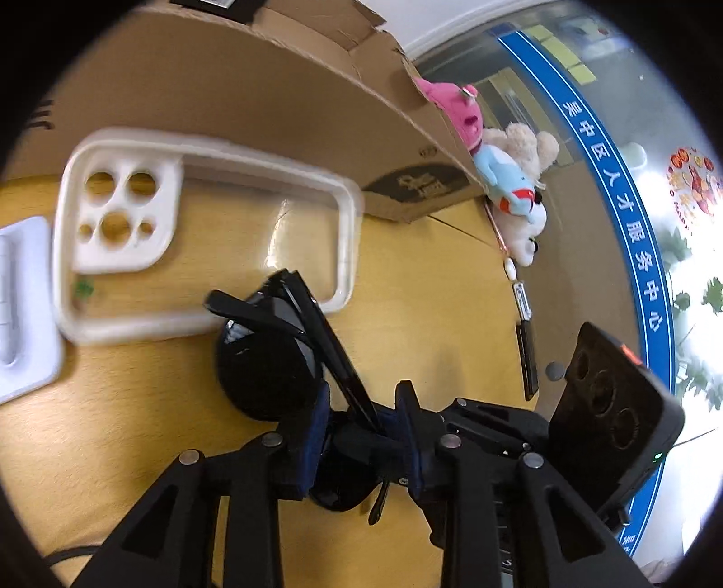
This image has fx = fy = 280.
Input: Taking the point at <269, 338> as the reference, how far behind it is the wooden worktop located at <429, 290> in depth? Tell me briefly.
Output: The gap is 159 millimetres.
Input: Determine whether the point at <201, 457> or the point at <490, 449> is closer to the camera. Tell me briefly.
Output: That's the point at <201, 457>.
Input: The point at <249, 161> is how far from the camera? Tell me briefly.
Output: Its depth is about 106 millimetres.
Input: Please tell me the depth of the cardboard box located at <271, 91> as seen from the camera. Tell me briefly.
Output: About 68 millimetres from the camera.
